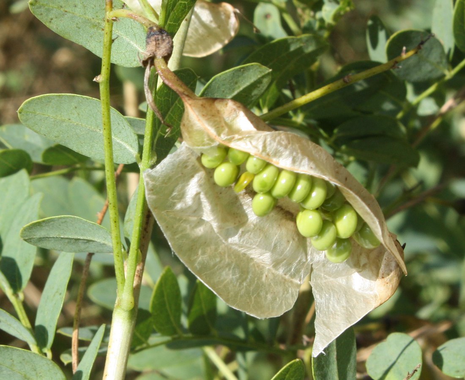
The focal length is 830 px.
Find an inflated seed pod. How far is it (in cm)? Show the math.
Position in the image: (274, 237)
Edges: (155, 63), (367, 312)
Span in the image = √((367 − 155)² + (312 − 63)²) = 327 px
Actual span ≈ 5.4 cm
Depth = focal length × actual span ÷ span in the image = 830 × 5.4 ÷ 327 = 13.7 cm
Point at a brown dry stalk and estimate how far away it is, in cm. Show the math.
Position in the image: (82, 290)
Edges: (73, 371), (121, 163)
Span in the image = √((121 − 73)² + (371 − 163)²) = 213 px
Actual span ≈ 4.1 cm
Depth = focal length × actual span ÷ span in the image = 830 × 4.1 ÷ 213 = 16.0 cm
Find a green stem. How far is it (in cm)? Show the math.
Position in the image: (338, 85)
Edges: (263, 118), (423, 43)
Span in the image = √((423 − 263)² + (118 − 43)²) = 177 px
Actual span ≈ 3.2 cm
Depth = focal length × actual span ÷ span in the image = 830 × 3.2 ÷ 177 = 15.0 cm
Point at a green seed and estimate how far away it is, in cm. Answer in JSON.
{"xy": [315, 194], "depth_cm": 13.2}
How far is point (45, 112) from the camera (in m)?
0.15
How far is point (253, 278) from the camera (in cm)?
14.3
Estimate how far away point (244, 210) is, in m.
0.14
